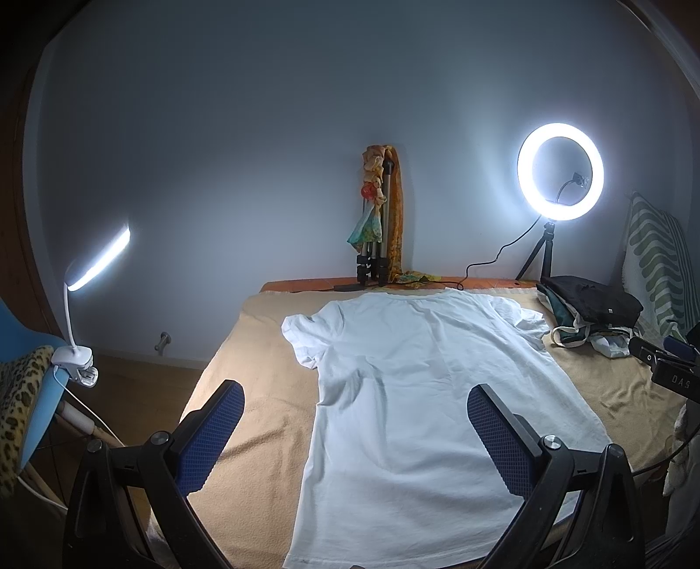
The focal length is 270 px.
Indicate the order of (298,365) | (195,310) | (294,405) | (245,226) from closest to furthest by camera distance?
(294,405) → (298,365) → (245,226) → (195,310)

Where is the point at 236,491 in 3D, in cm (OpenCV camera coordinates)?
(-12.9, 21.4, 22.6)

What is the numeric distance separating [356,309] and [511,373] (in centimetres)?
32.0

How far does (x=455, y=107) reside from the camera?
483 millimetres

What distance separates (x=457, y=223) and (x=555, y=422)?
0.527 metres

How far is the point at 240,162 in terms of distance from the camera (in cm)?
56.8

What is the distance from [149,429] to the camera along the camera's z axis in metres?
0.627

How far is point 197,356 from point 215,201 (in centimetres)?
59.4

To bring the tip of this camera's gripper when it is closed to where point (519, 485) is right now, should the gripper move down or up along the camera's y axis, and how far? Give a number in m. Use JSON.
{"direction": "down", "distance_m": 0.024}

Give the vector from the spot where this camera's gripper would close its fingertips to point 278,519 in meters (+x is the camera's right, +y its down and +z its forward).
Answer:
(-0.075, 0.193, 0.072)

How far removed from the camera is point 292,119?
52.0cm

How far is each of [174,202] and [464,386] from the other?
0.827 meters

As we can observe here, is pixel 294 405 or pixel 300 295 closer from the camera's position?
pixel 294 405

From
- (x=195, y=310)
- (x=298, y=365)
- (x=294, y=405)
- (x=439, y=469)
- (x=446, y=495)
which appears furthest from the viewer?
(x=195, y=310)

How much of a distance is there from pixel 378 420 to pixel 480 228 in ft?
1.862

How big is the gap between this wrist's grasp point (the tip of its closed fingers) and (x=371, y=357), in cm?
29.5

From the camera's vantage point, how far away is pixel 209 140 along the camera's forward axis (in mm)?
531

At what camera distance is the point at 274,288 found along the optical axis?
68.3cm

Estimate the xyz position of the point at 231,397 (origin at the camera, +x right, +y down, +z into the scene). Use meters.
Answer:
(-0.049, 0.040, 0.098)

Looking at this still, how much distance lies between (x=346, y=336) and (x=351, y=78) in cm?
58.4

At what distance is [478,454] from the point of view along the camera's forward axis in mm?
251

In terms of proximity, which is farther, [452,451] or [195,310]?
[195,310]

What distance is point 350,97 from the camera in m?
0.492

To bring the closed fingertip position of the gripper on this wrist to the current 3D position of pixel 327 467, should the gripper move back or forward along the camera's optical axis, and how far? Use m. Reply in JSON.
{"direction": "forward", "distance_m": 0.128}

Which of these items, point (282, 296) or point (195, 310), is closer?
point (282, 296)

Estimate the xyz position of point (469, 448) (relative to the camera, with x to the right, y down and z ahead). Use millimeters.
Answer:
(143, 177, 263)

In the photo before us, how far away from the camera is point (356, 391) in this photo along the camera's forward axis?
352 mm
